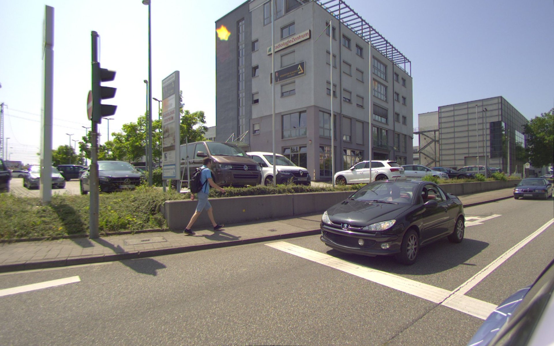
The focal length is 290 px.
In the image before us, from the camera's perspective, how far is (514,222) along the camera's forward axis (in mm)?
8991

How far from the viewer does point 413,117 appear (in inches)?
1842

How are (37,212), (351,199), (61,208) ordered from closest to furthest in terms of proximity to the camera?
1. (351,199)
2. (37,212)
3. (61,208)

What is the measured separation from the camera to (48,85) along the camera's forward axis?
24.1 ft

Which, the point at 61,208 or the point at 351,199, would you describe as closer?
the point at 351,199

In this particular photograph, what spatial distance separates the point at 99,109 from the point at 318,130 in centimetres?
2259

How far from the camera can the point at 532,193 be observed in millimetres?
18322

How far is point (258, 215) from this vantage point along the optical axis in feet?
27.5

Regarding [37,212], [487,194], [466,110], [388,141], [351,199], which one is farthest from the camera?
[466,110]

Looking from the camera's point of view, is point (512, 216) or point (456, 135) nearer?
point (512, 216)

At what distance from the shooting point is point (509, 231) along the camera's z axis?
7476 mm

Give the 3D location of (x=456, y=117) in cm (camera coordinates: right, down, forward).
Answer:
(3750, -1029, 5877)

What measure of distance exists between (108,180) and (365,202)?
8.89 meters

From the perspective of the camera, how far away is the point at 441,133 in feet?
199

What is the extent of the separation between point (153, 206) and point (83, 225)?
1.53 metres

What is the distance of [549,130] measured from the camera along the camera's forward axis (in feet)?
179

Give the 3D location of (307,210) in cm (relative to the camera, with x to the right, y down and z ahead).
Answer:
(117, 132, 978)

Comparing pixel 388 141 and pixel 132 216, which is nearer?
pixel 132 216

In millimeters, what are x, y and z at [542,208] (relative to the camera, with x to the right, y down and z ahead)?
(12110, 1683, 12888)

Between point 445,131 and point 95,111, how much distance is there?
67.8m

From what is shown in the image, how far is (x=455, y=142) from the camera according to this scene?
5879 centimetres

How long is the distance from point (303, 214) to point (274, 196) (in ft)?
4.30

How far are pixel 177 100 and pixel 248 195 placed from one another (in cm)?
329
